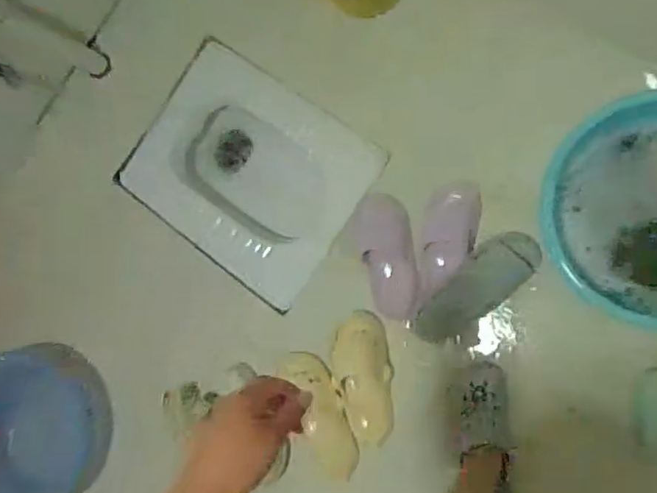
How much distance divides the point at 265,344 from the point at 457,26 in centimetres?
76.4

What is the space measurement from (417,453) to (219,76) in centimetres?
98.0

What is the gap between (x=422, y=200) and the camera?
1.181m

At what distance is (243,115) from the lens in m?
1.466

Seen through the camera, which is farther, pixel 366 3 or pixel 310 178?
pixel 310 178

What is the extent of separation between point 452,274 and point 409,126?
1.082 feet

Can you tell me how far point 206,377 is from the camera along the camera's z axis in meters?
1.263

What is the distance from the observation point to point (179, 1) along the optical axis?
1.555 m

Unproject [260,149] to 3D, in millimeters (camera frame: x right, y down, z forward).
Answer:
(-157, -239, 1471)

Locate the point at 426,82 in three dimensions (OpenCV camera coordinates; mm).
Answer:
(214, -346, 1210)

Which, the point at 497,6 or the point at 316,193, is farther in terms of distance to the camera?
the point at 316,193

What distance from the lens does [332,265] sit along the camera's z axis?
1209 millimetres

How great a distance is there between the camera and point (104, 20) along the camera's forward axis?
1488 millimetres

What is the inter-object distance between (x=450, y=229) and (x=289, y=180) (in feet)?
1.566

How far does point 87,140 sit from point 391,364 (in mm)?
984

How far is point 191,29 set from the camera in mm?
1621

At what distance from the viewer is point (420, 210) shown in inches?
46.42

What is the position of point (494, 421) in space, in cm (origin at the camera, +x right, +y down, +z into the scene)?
(33.1, 34.4, 111.8)

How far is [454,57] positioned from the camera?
1.176 meters

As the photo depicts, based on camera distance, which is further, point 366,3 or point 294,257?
point 294,257

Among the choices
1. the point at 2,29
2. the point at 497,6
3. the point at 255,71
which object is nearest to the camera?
the point at 497,6

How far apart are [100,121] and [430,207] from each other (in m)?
0.896

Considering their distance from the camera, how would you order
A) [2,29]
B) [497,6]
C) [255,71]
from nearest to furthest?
[497,6] → [2,29] → [255,71]
